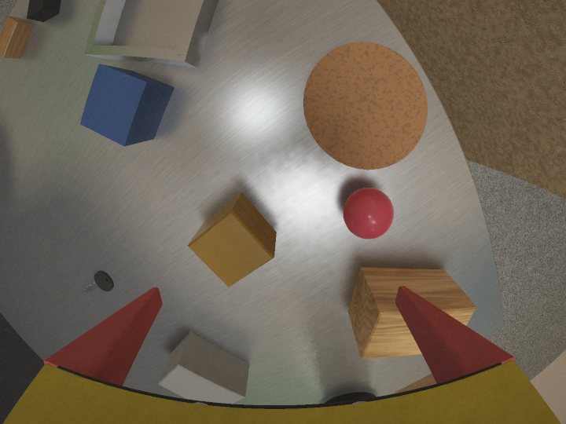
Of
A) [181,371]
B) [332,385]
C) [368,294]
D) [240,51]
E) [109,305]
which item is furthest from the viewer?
[332,385]

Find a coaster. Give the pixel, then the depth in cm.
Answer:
(365, 105), 18.6 cm

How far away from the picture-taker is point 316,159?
20.6 centimetres

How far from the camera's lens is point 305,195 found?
0.216 m

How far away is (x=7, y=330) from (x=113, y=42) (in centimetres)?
60.4

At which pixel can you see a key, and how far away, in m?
(101, 282), 0.251 m

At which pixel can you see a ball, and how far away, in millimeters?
[368, 213], 180 millimeters

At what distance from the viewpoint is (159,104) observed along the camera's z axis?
0.176m

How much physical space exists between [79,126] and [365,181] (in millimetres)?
266

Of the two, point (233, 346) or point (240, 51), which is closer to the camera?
point (240, 51)

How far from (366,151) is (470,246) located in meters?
0.159

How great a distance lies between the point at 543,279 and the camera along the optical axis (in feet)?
4.602

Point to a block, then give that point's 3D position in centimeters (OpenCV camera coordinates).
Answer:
[383,314], at (7.3, 7.5, 17.7)

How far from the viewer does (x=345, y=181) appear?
8.33 inches

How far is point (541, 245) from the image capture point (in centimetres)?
129.3

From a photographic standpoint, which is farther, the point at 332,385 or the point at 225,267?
the point at 332,385

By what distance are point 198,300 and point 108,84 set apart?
0.703 ft

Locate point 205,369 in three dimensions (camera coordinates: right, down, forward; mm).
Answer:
(-82, 167, 243)

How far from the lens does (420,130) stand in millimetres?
191

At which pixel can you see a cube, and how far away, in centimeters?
(234, 241), 18.1 centimeters

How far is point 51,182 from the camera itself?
21.3 centimetres

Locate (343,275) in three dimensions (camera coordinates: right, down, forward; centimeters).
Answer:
(5.7, 6.0, 24.3)
